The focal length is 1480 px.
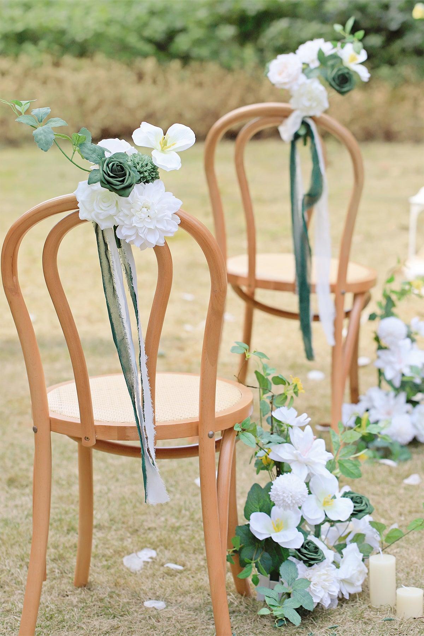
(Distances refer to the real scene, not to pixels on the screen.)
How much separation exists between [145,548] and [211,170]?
4.84 feet

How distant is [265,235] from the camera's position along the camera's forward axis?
11945mm

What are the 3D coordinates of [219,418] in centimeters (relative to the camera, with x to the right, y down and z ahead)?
(1, 20, 290)

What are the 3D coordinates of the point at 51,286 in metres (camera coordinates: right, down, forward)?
(-0.30, -0.06, 2.74)

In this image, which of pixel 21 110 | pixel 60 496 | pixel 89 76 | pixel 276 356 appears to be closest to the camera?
pixel 21 110

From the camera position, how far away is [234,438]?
3064 mm

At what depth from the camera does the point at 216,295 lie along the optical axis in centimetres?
271

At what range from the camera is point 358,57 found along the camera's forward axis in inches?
182

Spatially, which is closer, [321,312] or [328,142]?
[321,312]

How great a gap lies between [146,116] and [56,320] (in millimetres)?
7715

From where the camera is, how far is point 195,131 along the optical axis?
16.0 meters

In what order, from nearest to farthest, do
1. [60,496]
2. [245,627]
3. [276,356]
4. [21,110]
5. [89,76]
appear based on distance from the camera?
1. [21,110]
2. [245,627]
3. [60,496]
4. [276,356]
5. [89,76]

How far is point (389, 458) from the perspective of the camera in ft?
16.6

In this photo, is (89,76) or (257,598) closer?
(257,598)

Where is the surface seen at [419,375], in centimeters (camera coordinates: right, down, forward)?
(72, 20, 513)

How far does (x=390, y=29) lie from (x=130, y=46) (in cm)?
302

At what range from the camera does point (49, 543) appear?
395 centimetres

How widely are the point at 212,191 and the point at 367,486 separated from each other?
111 centimetres

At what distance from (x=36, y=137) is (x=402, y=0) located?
14642 millimetres

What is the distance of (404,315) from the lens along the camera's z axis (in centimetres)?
856

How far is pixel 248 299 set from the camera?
534 cm

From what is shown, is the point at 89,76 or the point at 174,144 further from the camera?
the point at 89,76

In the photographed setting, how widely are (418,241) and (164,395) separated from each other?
8540mm
